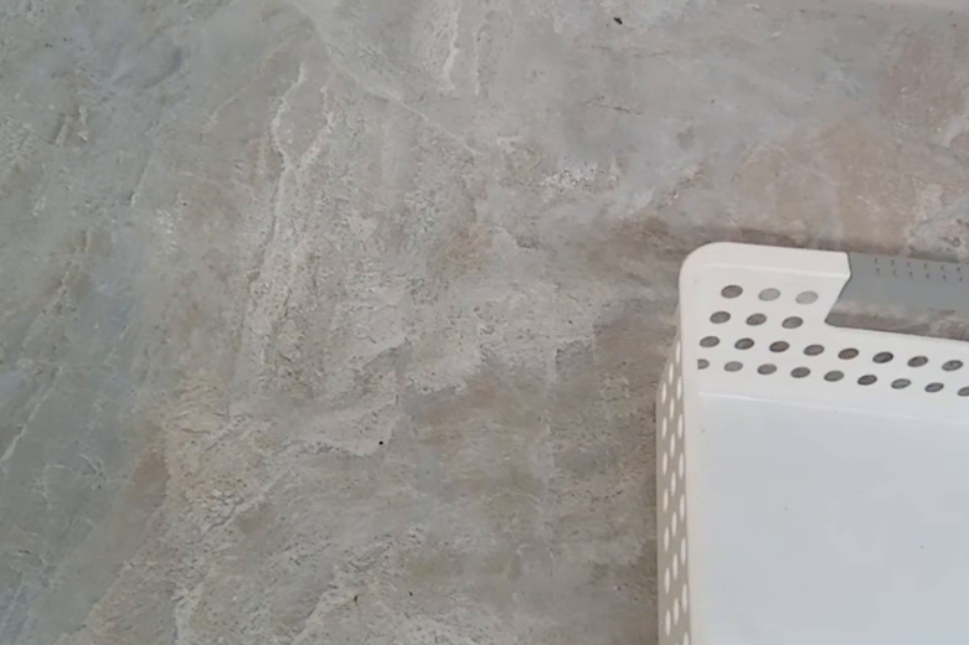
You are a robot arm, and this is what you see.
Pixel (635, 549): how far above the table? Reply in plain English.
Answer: Pixel (635, 549) is 0.0 cm above the table.
